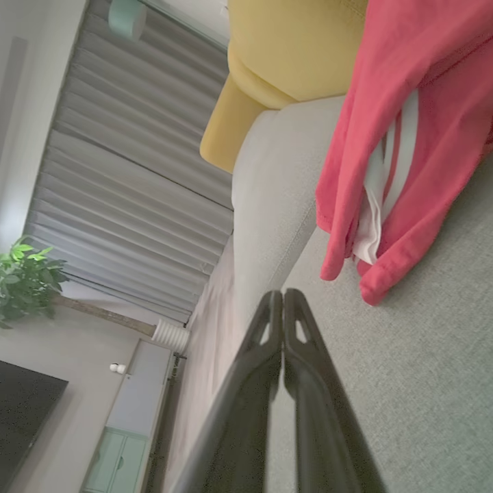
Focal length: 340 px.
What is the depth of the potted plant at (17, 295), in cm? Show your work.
True size ≈ 75.5 cm
Opposite edges: (5, 329), (34, 253)
Apparent size = √((34 - 5)² + (329 - 253)²) = 81 px
Depth = focal length × true size / apparent size = 340 × 75.5 / 81 = 316.9 cm
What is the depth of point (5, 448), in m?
2.13
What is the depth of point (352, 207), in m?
0.23
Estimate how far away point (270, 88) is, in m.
1.56
